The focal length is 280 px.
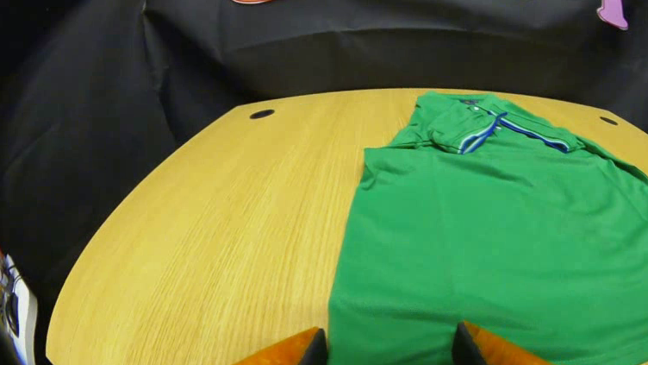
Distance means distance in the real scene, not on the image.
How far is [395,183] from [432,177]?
36 millimetres

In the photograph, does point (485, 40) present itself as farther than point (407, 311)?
Yes

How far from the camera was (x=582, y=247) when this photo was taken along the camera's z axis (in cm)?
13.7

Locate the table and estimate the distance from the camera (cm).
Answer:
(206, 255), 22.3 cm

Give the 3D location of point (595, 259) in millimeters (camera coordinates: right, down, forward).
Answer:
(201, 58, 124)

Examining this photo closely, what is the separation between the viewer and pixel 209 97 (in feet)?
2.314

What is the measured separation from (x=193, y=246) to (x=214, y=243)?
25mm

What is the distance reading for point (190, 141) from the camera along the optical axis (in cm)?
52.5

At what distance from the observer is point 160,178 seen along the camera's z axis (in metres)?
0.403

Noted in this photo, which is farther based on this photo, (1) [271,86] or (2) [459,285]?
(1) [271,86]

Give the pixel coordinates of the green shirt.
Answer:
[499,255]

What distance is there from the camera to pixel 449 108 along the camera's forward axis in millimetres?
414

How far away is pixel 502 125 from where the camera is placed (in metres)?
0.333

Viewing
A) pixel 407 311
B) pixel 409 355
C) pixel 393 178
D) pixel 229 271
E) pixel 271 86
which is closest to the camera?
pixel 409 355

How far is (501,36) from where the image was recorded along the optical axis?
47.9 cm

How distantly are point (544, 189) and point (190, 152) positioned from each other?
532 millimetres

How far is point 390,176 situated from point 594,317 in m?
0.223

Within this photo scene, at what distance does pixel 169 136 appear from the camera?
2.323ft

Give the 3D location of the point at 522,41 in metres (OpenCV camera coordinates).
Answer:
(0.435, -0.426, 0.463)
